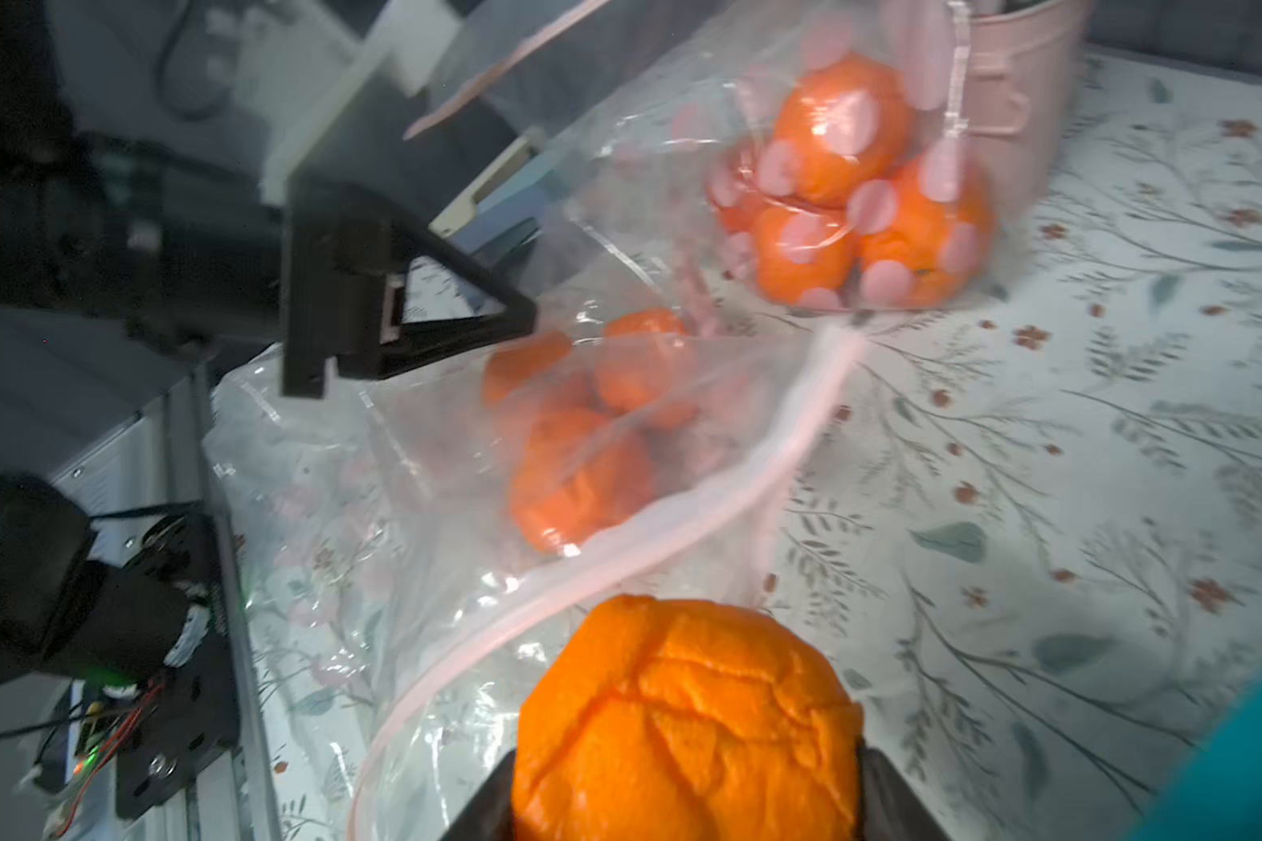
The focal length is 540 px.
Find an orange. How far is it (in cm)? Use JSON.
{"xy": [684, 798], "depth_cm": 7.4}
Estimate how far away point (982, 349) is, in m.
0.306
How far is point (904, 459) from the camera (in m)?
0.286
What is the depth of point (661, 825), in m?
0.072
